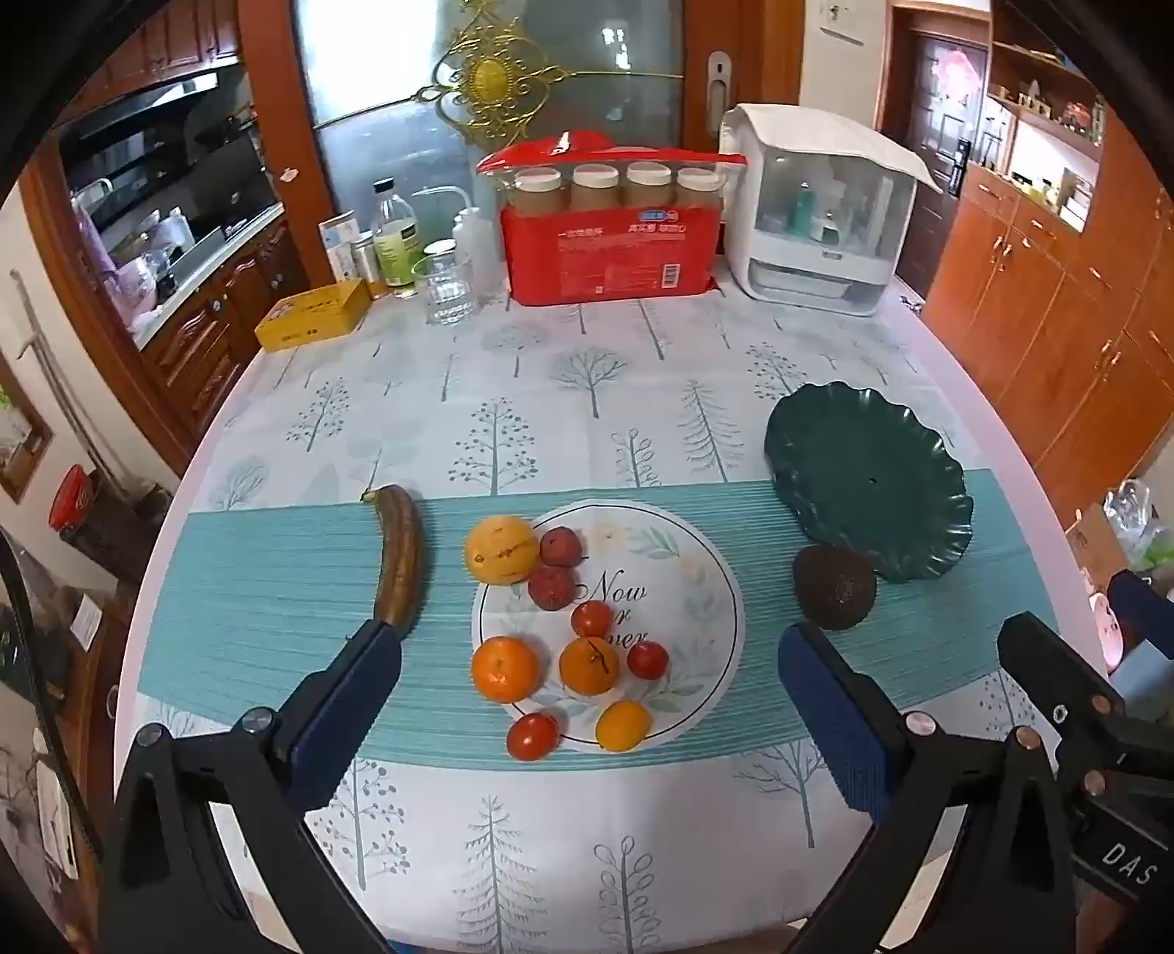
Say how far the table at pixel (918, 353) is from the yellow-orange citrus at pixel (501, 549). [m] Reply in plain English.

Somewhere around 0.658 metres.

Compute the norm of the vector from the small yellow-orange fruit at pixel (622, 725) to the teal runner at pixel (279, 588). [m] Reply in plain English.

~0.318 metres

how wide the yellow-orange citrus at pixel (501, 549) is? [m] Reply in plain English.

About 0.054 metres across.

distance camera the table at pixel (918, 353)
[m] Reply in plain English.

Close to 0.523 metres.

